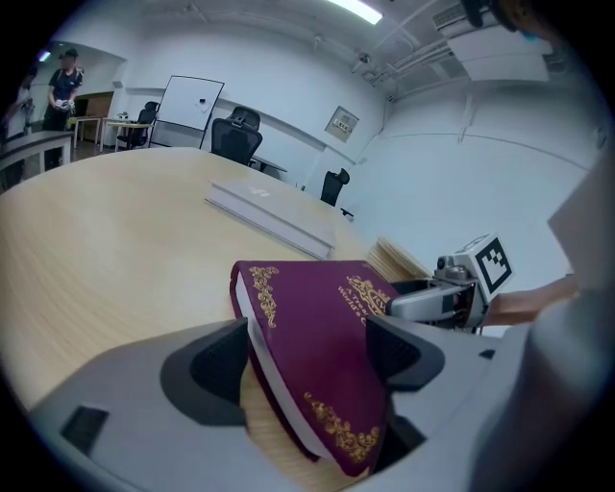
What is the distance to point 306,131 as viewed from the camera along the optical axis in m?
2.152

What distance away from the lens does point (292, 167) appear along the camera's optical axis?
256.0cm

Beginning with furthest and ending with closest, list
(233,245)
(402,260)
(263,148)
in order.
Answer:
1. (263,148)
2. (402,260)
3. (233,245)

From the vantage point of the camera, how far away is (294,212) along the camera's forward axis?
0.976 ft

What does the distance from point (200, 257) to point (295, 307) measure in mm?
128

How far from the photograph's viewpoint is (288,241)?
258 millimetres

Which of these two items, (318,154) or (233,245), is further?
(318,154)

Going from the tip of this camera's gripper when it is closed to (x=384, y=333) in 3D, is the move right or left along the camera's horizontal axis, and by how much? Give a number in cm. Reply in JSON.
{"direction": "right", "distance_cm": 3.2}

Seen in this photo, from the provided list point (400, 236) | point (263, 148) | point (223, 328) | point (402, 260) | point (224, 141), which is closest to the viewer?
point (223, 328)

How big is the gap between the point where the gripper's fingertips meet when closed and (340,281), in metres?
0.058

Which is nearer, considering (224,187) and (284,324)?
(284,324)

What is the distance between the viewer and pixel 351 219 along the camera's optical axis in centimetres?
226.7

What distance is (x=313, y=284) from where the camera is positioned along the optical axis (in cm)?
14.0

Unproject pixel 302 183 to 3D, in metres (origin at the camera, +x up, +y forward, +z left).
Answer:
(1.285, 2.742, 0.115)

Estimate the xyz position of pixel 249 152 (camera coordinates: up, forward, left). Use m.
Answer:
(0.924, 1.201, 0.569)

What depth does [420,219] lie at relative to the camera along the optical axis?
1204mm

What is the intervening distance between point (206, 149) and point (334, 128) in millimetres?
2353

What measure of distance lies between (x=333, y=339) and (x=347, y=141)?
10.150 feet

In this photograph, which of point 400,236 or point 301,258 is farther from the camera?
point 400,236

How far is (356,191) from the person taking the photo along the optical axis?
2361 millimetres

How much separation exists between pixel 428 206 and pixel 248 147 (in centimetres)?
182.5

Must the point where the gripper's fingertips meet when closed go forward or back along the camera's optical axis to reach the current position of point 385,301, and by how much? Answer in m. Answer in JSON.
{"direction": "forward", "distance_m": 0.054}

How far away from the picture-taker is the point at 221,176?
401 millimetres

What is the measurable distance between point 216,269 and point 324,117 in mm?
3016

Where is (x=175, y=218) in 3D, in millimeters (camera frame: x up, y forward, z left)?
(41, 162, 189)

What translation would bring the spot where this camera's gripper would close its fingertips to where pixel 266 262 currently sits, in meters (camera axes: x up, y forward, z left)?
(0.040, 0.012, 0.044)

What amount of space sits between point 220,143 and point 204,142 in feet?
5.138
